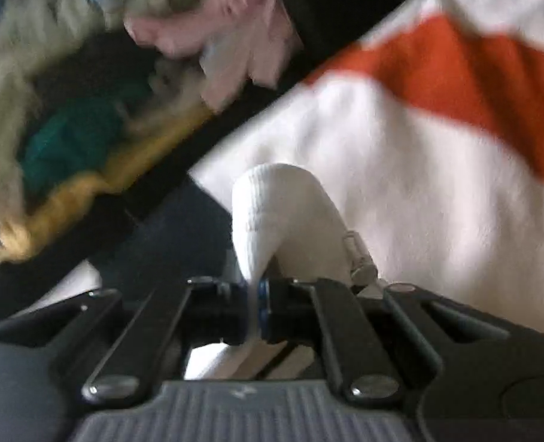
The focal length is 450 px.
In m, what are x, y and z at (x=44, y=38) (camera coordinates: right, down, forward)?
(-0.571, -0.444, 0.941)

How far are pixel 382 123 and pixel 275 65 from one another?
0.698 meters

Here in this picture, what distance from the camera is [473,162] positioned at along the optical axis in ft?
0.722

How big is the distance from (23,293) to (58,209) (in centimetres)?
20.2

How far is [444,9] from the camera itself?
0.990 ft

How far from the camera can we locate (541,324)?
0.159m

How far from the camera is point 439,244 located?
0.204 metres

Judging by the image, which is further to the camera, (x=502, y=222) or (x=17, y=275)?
(x=17, y=275)

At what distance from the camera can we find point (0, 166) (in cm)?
89.3

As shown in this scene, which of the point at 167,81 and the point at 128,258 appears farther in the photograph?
the point at 167,81

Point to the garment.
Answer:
[287,213]

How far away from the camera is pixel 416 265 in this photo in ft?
0.665

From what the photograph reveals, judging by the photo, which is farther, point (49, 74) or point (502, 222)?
point (49, 74)

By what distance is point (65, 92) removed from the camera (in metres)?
0.914

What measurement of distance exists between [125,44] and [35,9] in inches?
12.90

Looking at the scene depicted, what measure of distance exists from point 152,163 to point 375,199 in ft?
2.437

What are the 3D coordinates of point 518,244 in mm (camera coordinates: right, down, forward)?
(114, 14, 185)

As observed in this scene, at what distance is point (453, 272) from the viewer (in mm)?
193
